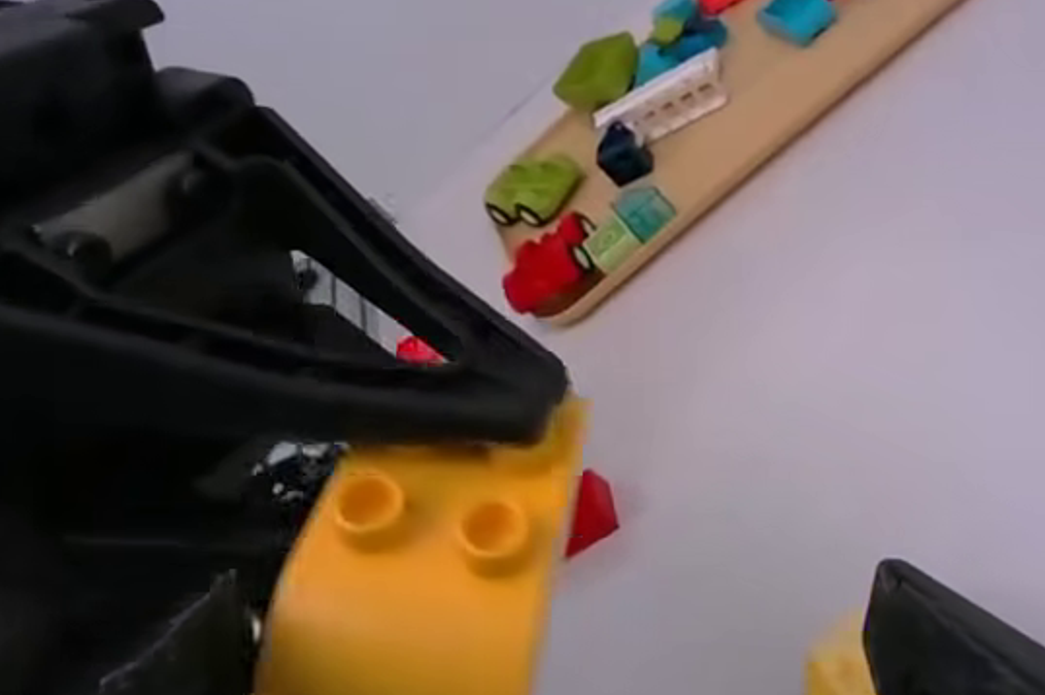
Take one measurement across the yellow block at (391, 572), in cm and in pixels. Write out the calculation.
Physical size ≈ 3.2 cm
Edge pixels: (294, 551), (546, 607)
Size in pixels = sqrt((546 - 294)^2 + (607 - 551)^2) = 258 px
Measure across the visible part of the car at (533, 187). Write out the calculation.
Physical size ≈ 8.4 cm
Edge pixels: (498, 224), (566, 155)
Size in pixels = sqrt((566 - 498)^2 + (224 - 155)^2) = 97 px
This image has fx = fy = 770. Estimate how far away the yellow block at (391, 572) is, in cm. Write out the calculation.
Distance from the camera = focal length * physical size / size in pixels = 770 * 3.2 / 258 = 9.6 cm
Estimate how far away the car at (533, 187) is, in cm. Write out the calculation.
Distance from the camera = focal length * physical size / size in pixels = 770 * 8.4 / 97 = 66.7 cm
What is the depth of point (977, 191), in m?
0.380
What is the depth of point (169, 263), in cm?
11.6
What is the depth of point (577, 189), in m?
0.634
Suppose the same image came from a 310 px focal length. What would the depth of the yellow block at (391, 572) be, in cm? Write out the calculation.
Distance from the camera = focal length * physical size / size in pixels = 310 * 3.2 / 258 = 3.8 cm
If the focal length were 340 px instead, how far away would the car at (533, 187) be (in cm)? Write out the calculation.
Distance from the camera = focal length * physical size / size in pixels = 340 * 8.4 / 97 = 29.4 cm
